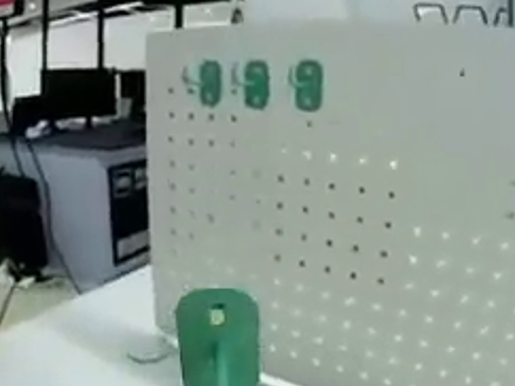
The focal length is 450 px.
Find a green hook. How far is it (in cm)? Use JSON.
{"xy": [217, 344], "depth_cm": 13.1}
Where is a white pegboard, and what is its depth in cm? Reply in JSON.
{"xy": [501, 253], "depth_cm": 30.5}
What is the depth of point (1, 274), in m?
2.43
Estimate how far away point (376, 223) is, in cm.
36.4
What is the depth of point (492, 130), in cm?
29.3
